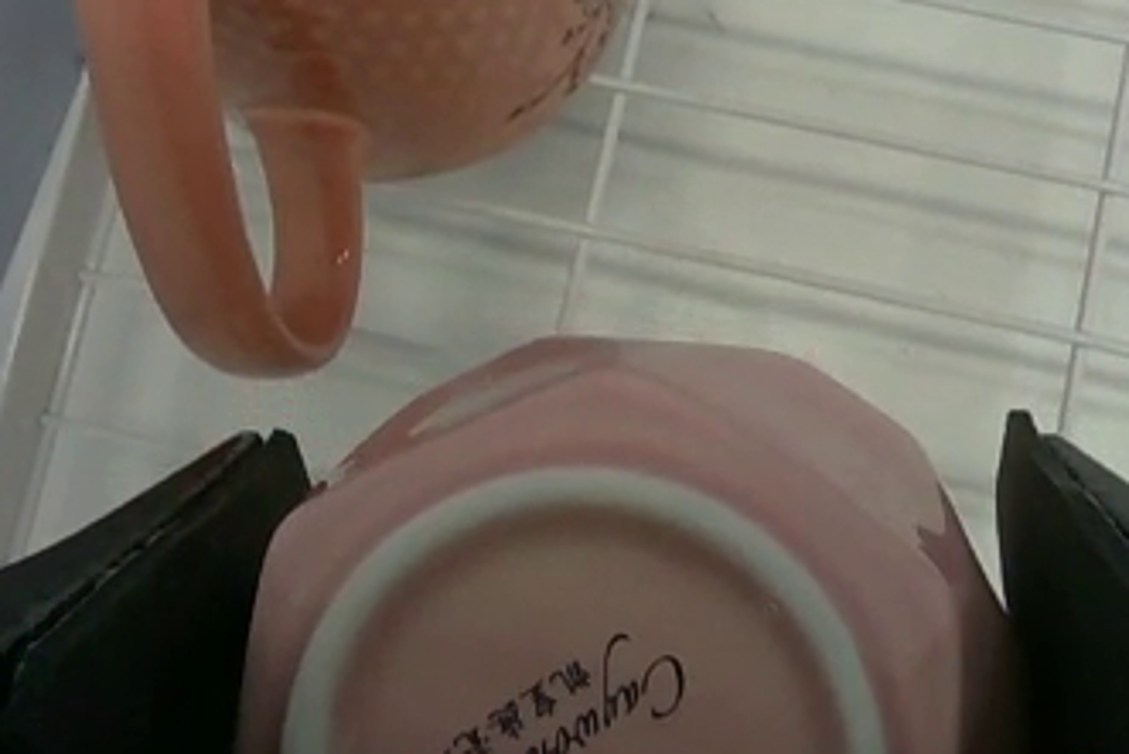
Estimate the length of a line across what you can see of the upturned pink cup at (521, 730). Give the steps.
Actual span: about 6.6 cm
Endpoints: (240, 730), (1018, 730)
Span in the image = 1018 - 240 = 778 px
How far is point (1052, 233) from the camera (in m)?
0.26
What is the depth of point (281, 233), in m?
0.20
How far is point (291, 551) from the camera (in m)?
0.11
